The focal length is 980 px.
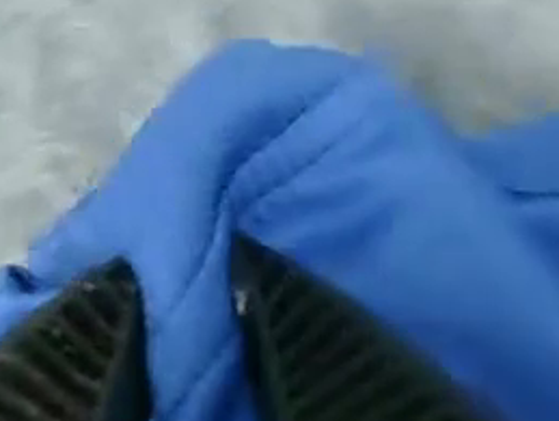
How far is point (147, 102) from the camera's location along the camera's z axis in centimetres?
15.7

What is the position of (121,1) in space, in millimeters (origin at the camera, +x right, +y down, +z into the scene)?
(-25, -33, 152)

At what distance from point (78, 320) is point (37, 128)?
0.178 feet

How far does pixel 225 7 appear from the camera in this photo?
0.498 feet

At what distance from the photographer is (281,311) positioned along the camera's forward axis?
120 millimetres

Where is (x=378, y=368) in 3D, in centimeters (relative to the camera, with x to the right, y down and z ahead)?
(1.1, 1.7, 10.8)

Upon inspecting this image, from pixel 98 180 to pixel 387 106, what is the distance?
0.052m

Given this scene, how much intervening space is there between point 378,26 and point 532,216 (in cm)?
3.7

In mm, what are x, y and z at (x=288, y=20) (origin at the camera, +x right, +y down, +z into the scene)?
(1, -30, 152)

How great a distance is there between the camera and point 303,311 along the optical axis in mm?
117

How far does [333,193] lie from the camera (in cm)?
14.0

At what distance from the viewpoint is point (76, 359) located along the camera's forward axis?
109 mm

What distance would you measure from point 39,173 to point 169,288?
0.044m

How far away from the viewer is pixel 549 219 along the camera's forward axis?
147mm

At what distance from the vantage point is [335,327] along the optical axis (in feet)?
0.376

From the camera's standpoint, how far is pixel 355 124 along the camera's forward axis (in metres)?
0.139
